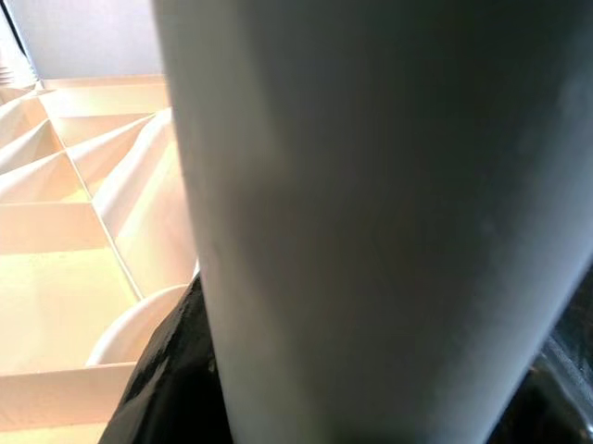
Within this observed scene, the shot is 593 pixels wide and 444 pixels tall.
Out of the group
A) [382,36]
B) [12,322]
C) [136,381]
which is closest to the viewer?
[382,36]

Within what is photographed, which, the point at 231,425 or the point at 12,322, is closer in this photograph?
the point at 231,425

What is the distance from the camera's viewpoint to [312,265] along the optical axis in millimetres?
51

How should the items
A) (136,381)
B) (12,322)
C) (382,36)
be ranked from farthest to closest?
(12,322), (136,381), (382,36)

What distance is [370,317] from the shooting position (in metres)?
0.052

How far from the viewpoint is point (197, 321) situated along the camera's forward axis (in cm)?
6.6

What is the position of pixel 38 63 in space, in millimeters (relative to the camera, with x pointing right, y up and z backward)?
(-360, 213, -515)

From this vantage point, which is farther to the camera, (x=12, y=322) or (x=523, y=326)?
(x=12, y=322)

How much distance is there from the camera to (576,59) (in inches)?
1.58

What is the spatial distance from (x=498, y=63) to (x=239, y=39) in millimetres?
30

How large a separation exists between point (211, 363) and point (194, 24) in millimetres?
52

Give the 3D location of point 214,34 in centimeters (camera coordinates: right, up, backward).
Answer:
(-1.0, 2.3, -4.7)

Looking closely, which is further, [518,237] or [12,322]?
[12,322]

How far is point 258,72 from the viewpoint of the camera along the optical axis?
46 mm

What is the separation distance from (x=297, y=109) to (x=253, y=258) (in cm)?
2.2

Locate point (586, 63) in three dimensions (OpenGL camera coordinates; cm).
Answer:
(3.1, 1.7, -4.0)

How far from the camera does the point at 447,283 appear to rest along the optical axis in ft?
0.161

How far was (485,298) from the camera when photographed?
50mm

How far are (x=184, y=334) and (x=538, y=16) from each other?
0.065 metres

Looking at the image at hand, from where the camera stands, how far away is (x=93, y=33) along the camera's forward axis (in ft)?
1.689

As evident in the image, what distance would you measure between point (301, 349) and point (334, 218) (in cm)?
2.2

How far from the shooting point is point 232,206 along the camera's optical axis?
0.053 m
